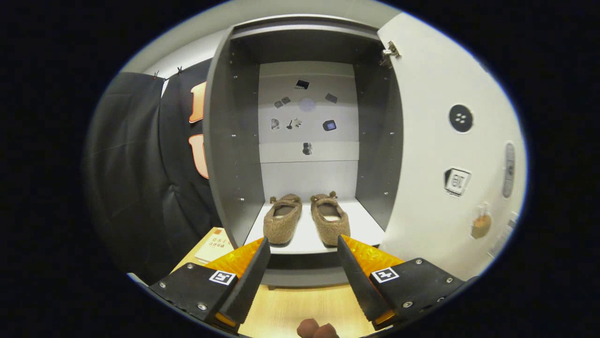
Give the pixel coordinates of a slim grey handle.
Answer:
(508,169)

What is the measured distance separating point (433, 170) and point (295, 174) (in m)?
0.428

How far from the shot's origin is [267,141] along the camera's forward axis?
50.3 cm

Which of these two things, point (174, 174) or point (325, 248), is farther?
point (174, 174)

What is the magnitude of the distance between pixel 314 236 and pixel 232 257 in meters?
0.276

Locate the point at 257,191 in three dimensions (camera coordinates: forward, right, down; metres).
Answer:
(0.469, -0.147, 0.058)

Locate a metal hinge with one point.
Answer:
(390, 51)

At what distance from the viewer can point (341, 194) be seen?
556 mm

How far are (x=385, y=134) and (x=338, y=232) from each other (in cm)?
27.4

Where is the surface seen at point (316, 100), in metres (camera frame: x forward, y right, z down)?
(0.475, 0.044, -0.296)

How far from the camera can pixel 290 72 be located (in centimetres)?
44.2

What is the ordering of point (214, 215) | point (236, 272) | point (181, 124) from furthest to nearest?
point (214, 215)
point (181, 124)
point (236, 272)

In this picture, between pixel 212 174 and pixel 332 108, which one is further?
pixel 332 108

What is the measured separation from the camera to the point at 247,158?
39.7cm

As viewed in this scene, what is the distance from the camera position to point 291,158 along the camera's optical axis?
51.9 centimetres

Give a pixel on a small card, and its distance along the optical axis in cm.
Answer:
(215, 246), 49.9 cm

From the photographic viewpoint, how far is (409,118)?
0.688 feet

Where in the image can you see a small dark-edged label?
[457, 180]

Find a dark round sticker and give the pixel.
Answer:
(461, 118)

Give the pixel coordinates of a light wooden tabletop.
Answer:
[290,310]

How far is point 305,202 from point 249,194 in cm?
22.4

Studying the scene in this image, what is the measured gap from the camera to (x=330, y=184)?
0.545 metres

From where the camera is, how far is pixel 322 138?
0.505 meters
